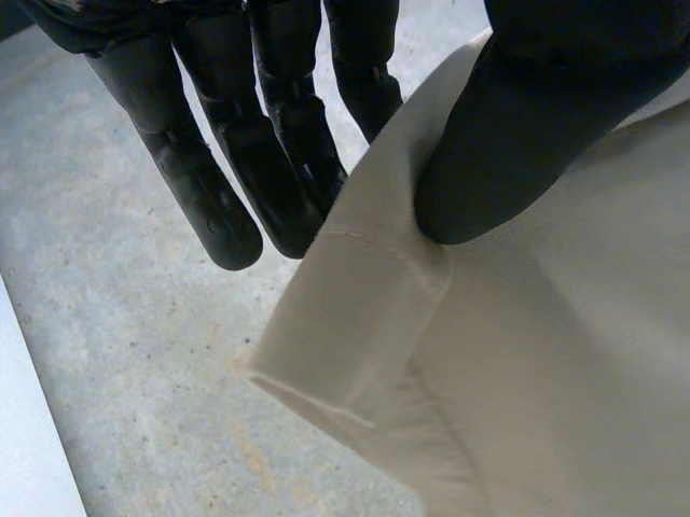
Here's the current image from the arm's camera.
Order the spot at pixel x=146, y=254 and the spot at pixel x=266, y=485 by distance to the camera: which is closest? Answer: That would be the spot at pixel x=266, y=485.
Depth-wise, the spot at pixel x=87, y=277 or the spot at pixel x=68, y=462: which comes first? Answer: The spot at pixel x=68, y=462 is the nearer one.
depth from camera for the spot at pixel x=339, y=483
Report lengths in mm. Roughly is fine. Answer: Roughly 540mm.
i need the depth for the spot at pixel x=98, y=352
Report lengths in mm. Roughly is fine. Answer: I'd estimate 680mm.
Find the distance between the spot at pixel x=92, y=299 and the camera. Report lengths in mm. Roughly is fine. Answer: Estimated at 722mm.
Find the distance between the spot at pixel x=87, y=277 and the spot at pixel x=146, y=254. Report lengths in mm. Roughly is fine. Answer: Roughly 113mm in a straight line.
